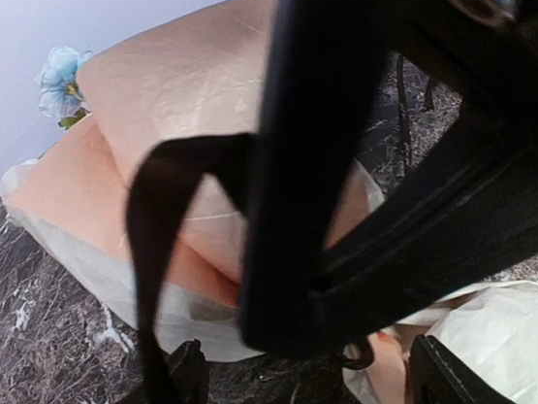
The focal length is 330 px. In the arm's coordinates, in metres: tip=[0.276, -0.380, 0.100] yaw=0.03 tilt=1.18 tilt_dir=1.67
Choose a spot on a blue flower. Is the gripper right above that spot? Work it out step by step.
Blue flower: at (61, 99)
Spot straight below the gripper: (309, 357)
Offset right in the picture ≈ -0.214 m
Offset up in the picture ≈ 0.190 m
Picture right, in the arm's axes = (cos(yaw), sin(yaw)) = (cos(0.03), sin(0.03)) = (1.000, 0.030)
Picture up, in the arm's axes = (-sin(yaw), cos(yaw)) = (-0.030, 1.000)
Move = offset right · picture right + offset up · picture up = -0.214 · (1.000, 0.030) + 0.190 · (-0.030, 1.000) = (-0.220, 0.184) m
Target = tip + move = (0.276, -0.380) + (-0.220, 0.184) = (0.056, -0.196) m
Length of the move = √((-0.220)² + 0.184²) = 0.287 m
Lined up (within 0.02 m)? 0.287 ≥ 0.02, so no
